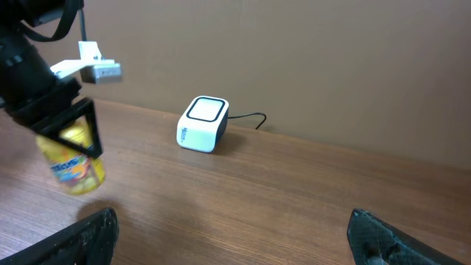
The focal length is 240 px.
Q1. How far left or right of the fingertips is the scanner seen at (202, 123)?
A: 6.7 centimetres to the right
B: 6.7 centimetres to the left
A1. B

Q2. Along the direction of approach, how far does the scanner seen at (202, 123) lie ahead of the tips?
A: 82.5 centimetres
B: 39.4 centimetres
A2. B

Q3. sideways move needed to align with the bottle seen at (76, 165)?
A: 19.6 centimetres to the left
B: 19.6 centimetres to the right
A3. A

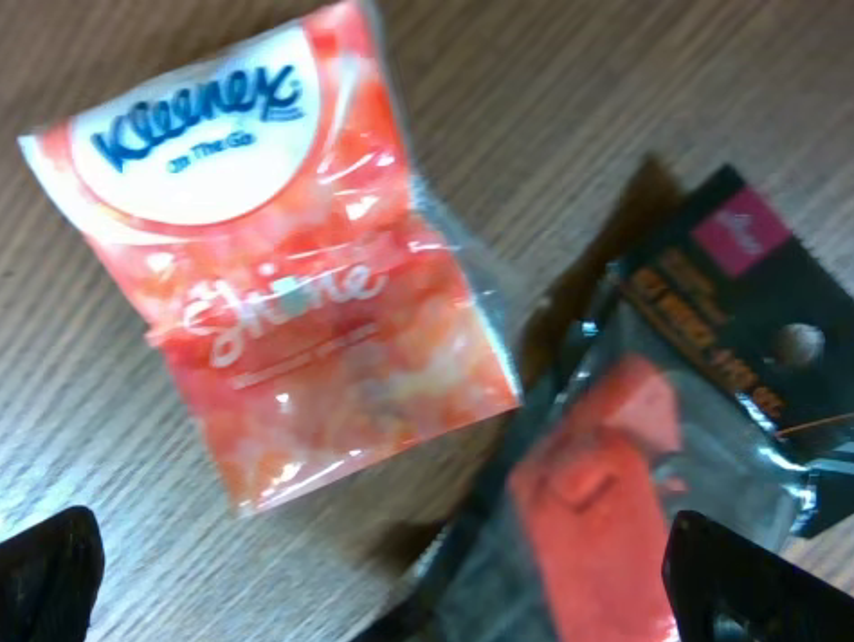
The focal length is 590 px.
Q4. How far left or right of the fingertips is the tissue pack seen at (278, 253)?
A4. 1.6 centimetres to the left

Q5. Along the direction of approach, how far does the black packet seen at (750, 343) lie ahead of the tips?
A: 3.5 centimetres
B: 7.1 centimetres
A5. A

Q6. sideways move needed to align with the black packet seen at (750, 343)?
A: 7.5 centimetres to the right
B: 7.5 centimetres to the left
A6. A

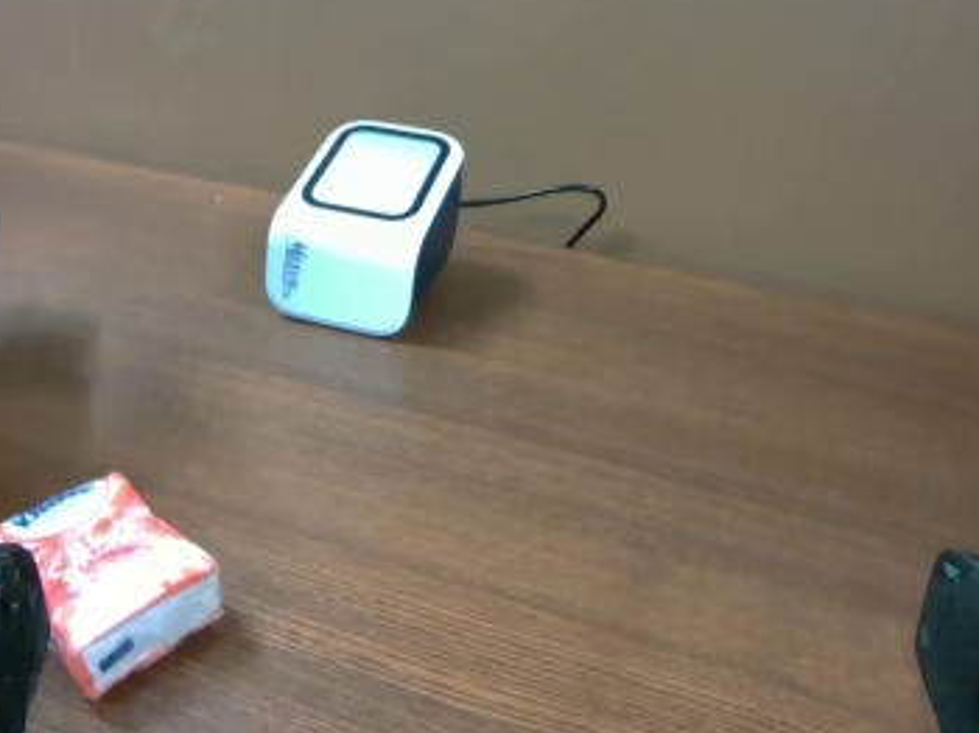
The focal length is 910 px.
Q7. How far left or right of the fingertips is the scanner seen at (365, 225)?
A: 6.9 centimetres to the left
B: 6.9 centimetres to the right
A7. A

Q8. Along the direction of approach, how far does the scanner seen at (365, 225) lie ahead of the tips?
A: 39.4 centimetres
B: 25.8 centimetres
A8. A

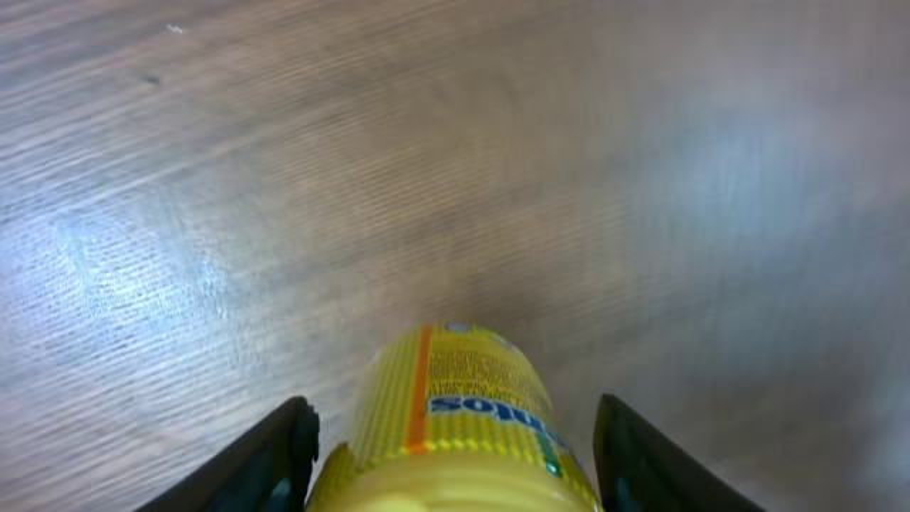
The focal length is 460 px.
Q9. How far left or right of the fingertips is the bottle seen at (455, 418)?
A9. 0.1 centimetres to the right

